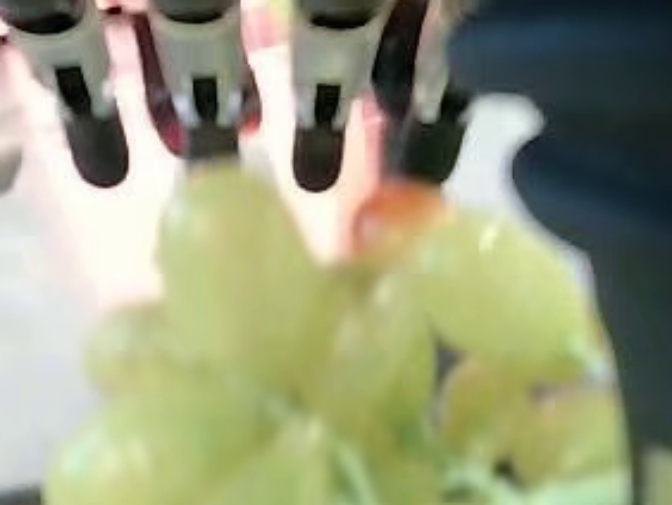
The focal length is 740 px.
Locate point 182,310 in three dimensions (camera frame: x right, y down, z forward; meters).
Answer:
(-0.025, 0.009, 0.118)

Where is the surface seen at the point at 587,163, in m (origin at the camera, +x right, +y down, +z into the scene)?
(0.018, -0.006, 0.057)

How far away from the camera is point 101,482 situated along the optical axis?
0.339ft

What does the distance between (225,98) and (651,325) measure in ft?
0.34

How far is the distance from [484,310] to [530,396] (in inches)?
0.74

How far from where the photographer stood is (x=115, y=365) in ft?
0.41

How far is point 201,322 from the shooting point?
11.6cm

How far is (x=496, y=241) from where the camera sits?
0.12 meters

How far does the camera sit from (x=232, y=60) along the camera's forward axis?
5.40 inches

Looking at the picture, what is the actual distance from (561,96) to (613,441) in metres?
0.08

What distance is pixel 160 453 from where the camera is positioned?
0.10 m

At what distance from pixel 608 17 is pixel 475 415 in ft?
0.28

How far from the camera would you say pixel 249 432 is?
0.11 metres

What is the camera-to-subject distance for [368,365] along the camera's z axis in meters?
0.12

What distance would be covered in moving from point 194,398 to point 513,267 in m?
0.06

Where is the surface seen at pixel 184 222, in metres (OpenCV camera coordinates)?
(-0.024, -0.005, 0.117)

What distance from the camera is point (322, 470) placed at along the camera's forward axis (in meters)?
0.11

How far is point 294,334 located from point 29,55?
0.07 meters
